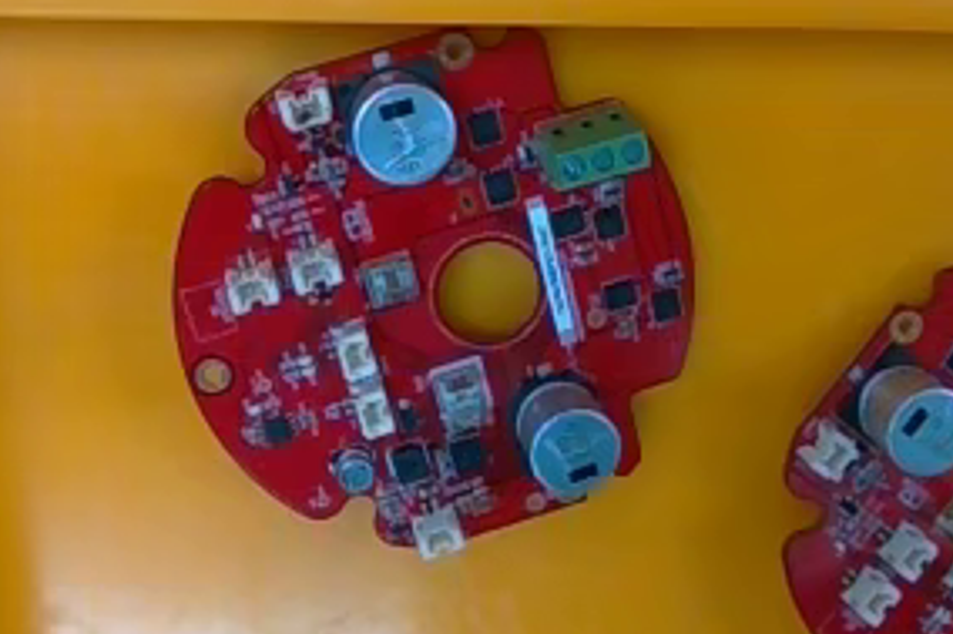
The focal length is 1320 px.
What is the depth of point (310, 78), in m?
0.211
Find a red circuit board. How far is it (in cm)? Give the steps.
Location: (283, 394)
Edges: (189, 384), (672, 191)
Size in pixels = sqrt((672 - 189)^2 + (384 - 191)^2) = 520 px
Real size: about 9.0 cm
Distance from the camera = focal length * real size / size in pixels = 1320 * 9.0 / 520 = 22.8 cm
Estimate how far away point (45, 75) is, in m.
0.222
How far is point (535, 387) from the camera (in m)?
0.238
